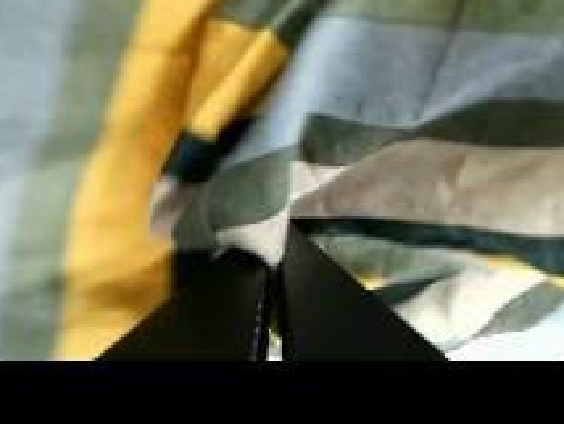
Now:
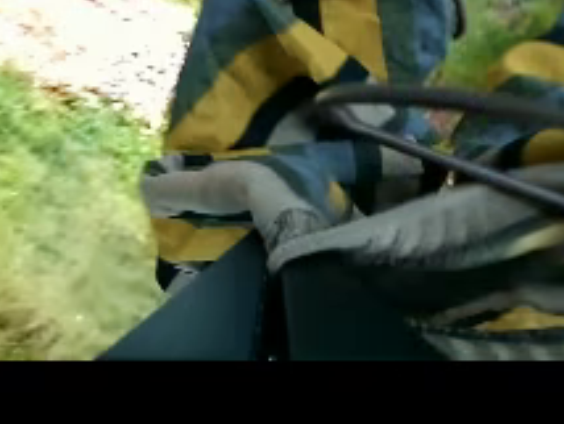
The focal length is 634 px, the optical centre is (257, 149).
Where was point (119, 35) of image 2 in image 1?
out of view
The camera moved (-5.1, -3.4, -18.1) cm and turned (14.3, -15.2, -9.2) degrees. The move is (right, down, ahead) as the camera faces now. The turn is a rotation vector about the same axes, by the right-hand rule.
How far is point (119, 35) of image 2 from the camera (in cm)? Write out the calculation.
Match in image 1: out of view, so can't triangulate
Estimated depth ≈ 28.4 cm
